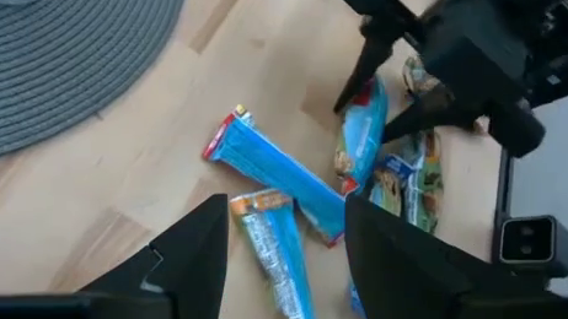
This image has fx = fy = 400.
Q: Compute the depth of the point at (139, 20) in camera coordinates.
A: Maybe 26.9 cm.
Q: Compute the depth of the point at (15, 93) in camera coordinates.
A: Maybe 21.6 cm.
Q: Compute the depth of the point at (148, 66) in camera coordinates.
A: Maybe 26.4 cm.
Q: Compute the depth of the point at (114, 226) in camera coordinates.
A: Maybe 22.6 cm.
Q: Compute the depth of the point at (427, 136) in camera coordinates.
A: Maybe 35.2 cm.
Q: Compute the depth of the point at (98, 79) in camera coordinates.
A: Maybe 24.3 cm.
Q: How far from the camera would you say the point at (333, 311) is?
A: The point at (333, 311) sits about 28.6 cm away.
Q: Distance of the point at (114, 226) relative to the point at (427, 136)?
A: approx 26.1 cm
